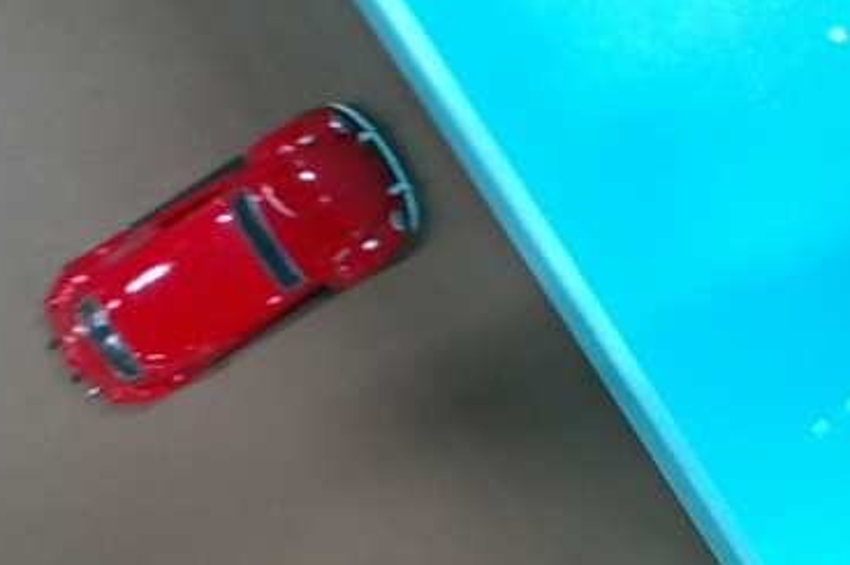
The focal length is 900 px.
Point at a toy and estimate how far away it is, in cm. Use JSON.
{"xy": [290, 223], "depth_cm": 23.9}
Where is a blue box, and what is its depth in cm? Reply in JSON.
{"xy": [728, 3], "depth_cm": 25.9}
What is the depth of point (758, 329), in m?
0.278
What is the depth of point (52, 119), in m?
0.257
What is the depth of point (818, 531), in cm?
29.1
